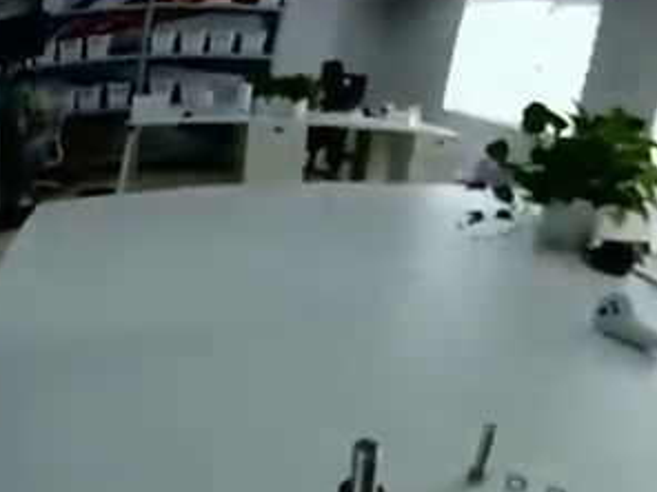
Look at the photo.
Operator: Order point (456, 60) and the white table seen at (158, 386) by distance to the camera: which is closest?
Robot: The white table seen at (158, 386).
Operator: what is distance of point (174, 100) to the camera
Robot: 5075 millimeters.
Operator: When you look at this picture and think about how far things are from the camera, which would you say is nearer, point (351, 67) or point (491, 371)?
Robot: Point (491, 371).
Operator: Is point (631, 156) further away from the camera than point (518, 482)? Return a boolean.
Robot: True
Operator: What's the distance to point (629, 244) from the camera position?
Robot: 901 millimeters.
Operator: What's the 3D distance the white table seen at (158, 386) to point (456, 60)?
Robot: 4607 millimeters.
